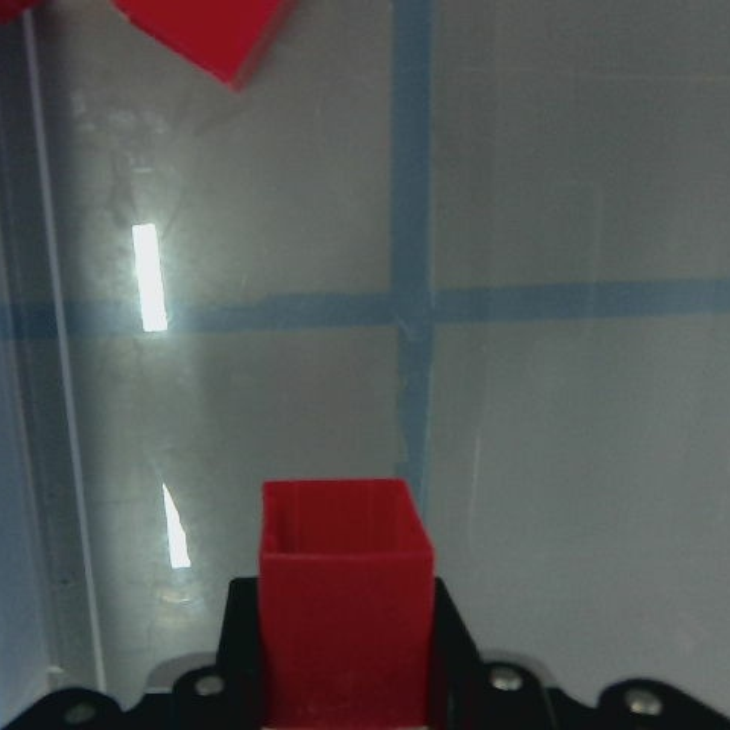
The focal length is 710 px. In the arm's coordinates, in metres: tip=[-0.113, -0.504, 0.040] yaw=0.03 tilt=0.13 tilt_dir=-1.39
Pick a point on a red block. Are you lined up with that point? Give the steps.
Red block: at (332, 593)
Going straight down, the gripper lands at: (320, 521)
Gap right in the picture: about -0.003 m
Gap up in the picture: about 0.031 m (measured parallel to the ground, though from here the point appears below the landing spot)
Picture right, in the arm's axes = (cos(yaw), sin(yaw)) = (cos(0.03), sin(0.03)) = (1.000, 0.030)
Picture up, in the arm's axes = (-sin(yaw), cos(yaw)) = (-0.030, 1.000)
Move = gap right * picture right + gap up * picture up = -0.003 * (1.000, 0.030) + 0.031 * (-0.030, 1.000) = (-0.004, 0.031) m
New position = tip + move = (-0.113, -0.504) + (-0.004, 0.031) = (-0.117, -0.473) m
Length of the move = sqrt((-0.004)^2 + 0.031^2) = 0.031 m
Lined up (within 0.02 m)? 0.031 >= 0.02, so no
